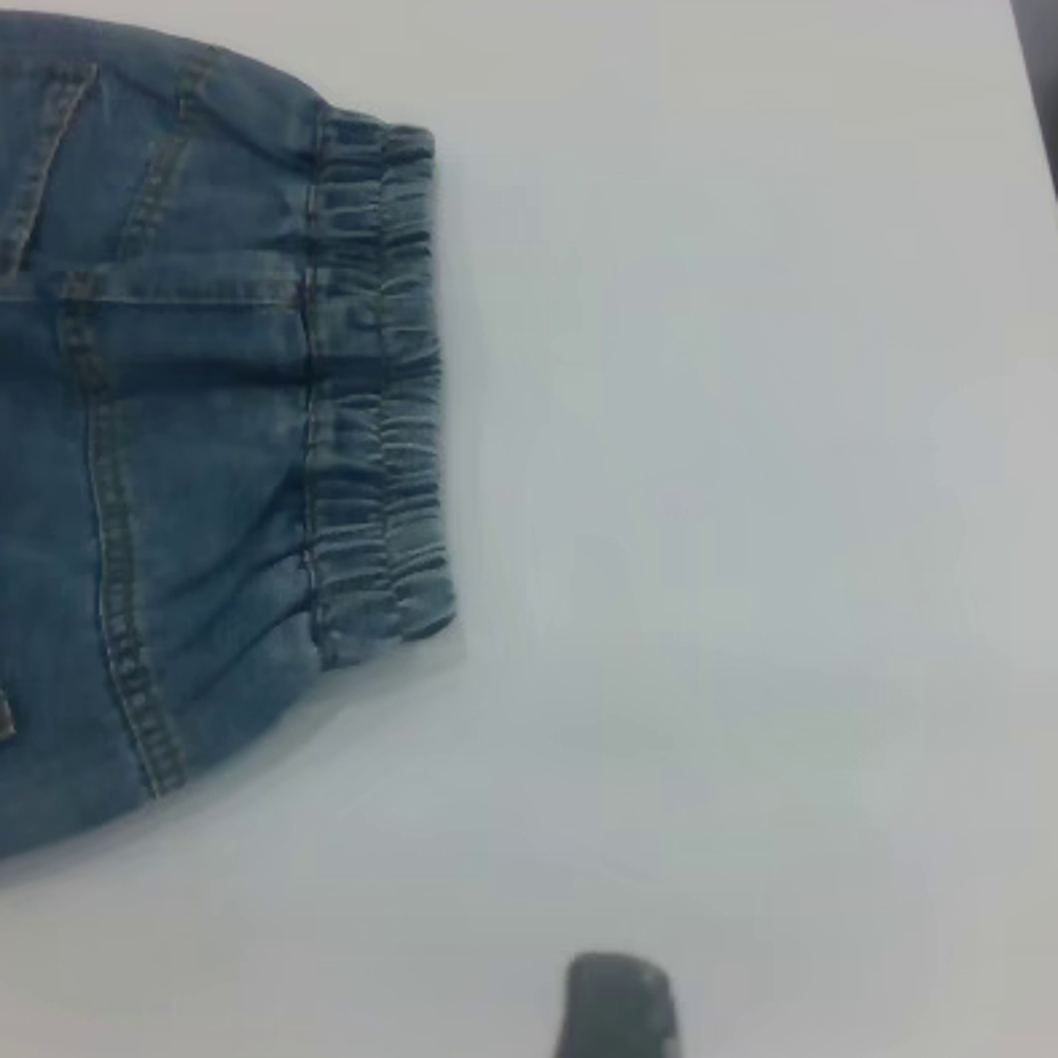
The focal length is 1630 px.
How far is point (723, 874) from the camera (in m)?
0.426
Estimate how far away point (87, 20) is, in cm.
61.3
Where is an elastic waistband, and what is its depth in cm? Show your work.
Location: (371, 468)
Opposite edges: (309, 390), (435, 384)
Span in the image = √((435 - 309)² + (390 - 384)²) = 126 px
Real span ≈ 4.0 cm
Depth = focal length · real span / span in the image = 1630 · 4.0 / 126 = 51.7 cm
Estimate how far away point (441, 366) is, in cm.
52.2
